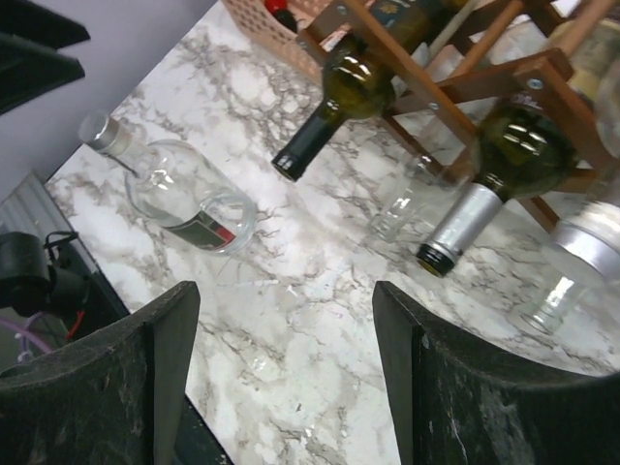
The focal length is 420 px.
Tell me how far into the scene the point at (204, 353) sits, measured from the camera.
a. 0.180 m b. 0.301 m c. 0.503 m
c. 0.503 m
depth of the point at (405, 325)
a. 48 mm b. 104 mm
b. 104 mm
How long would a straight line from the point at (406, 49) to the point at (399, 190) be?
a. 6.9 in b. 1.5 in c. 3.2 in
a. 6.9 in
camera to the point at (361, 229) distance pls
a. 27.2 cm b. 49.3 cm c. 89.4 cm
b. 49.3 cm
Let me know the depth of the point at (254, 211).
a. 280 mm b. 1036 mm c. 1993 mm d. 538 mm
d. 538 mm
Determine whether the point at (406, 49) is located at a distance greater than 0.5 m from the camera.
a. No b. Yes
a. No
